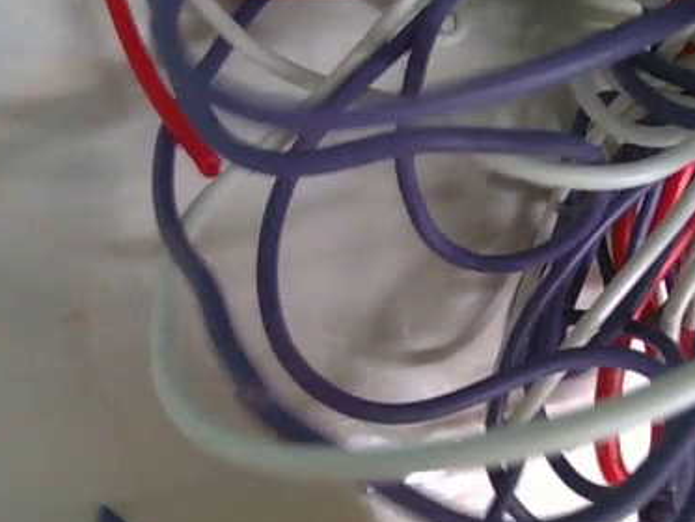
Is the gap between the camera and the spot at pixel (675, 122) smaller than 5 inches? yes
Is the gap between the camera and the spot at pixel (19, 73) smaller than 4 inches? yes
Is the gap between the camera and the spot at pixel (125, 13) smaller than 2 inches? no
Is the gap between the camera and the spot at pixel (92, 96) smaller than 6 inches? yes
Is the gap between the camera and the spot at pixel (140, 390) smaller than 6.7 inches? yes
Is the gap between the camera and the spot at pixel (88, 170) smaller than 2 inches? no
